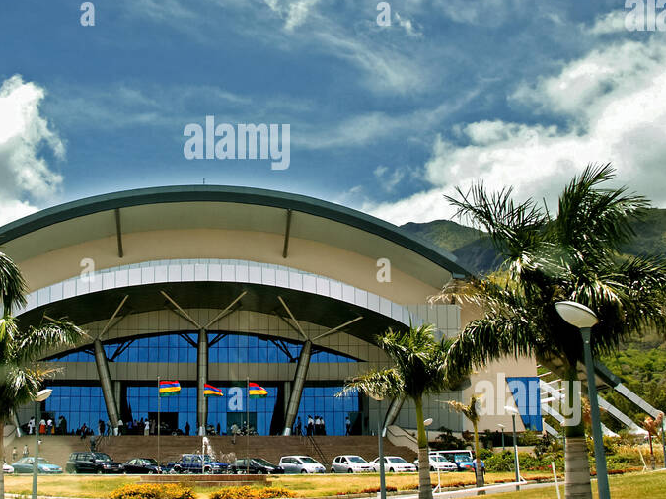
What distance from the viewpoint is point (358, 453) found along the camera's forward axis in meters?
54.5

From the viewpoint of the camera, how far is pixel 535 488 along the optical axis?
28587 mm

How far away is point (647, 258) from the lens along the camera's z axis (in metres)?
15.5

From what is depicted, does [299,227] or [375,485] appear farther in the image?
[299,227]

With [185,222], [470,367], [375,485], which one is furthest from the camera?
[185,222]

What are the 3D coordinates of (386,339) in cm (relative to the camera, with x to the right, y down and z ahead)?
(149, 260, 2527)

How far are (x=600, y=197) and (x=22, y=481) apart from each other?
3005 centimetres

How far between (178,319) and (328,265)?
12955 mm

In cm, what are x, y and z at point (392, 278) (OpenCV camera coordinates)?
(376, 186, 5669)

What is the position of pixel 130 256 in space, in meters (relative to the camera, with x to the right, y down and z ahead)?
(-13.20, 0.51, 54.56)

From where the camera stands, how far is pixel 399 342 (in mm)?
24706

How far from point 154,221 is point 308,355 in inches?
594

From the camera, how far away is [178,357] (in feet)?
205

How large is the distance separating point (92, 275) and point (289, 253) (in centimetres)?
1284

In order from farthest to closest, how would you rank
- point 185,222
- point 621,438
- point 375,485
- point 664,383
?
point 664,383 > point 185,222 > point 621,438 > point 375,485

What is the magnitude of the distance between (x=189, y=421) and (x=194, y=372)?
11.7ft

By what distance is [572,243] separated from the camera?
15296mm

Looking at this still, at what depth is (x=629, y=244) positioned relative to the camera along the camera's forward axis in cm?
1560

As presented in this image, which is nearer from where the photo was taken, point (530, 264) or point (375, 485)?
point (530, 264)

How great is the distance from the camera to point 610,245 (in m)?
15.4

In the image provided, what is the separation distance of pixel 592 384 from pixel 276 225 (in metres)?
43.9

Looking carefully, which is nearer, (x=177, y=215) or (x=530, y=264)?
(x=530, y=264)

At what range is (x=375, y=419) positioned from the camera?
62.5m
